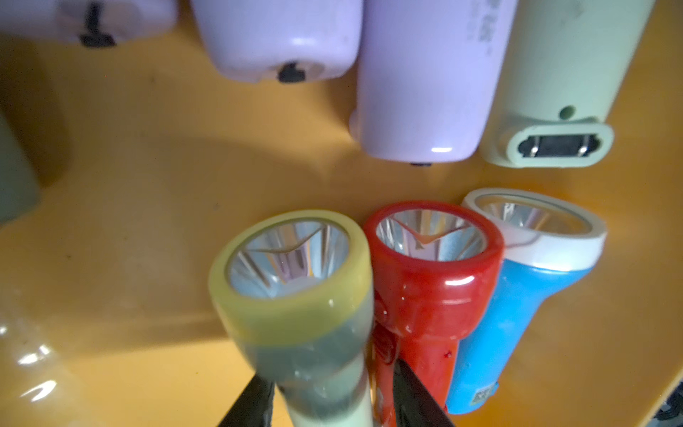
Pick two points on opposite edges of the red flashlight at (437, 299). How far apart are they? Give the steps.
Actual size ≈ 8.2 cm
Edge pixels: (431, 201), (444, 405)
Size in the image = √((444 - 431)² + (405 - 201)²) = 204 px
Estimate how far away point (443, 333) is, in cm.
7.6
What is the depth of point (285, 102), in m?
0.078
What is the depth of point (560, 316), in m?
0.111
